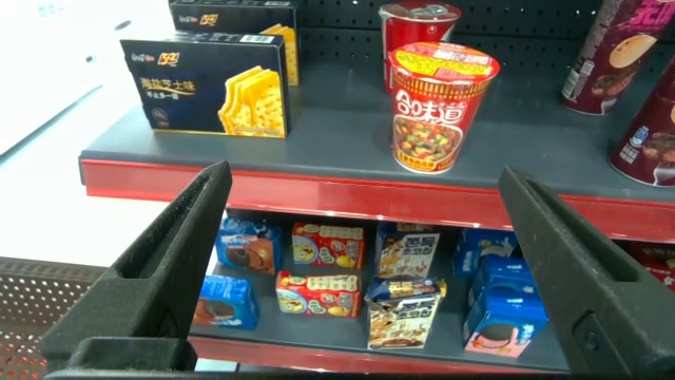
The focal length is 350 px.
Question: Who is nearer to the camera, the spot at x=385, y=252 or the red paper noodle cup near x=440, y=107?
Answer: red paper noodle cup near x=440, y=107

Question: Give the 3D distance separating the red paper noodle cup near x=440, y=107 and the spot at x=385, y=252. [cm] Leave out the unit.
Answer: 37.5

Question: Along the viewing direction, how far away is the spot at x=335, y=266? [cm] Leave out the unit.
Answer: 69.2

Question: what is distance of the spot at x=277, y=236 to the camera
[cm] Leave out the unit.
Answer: 67.2

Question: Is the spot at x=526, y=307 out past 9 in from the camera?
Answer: yep

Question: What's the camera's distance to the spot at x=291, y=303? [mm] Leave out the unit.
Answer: 617

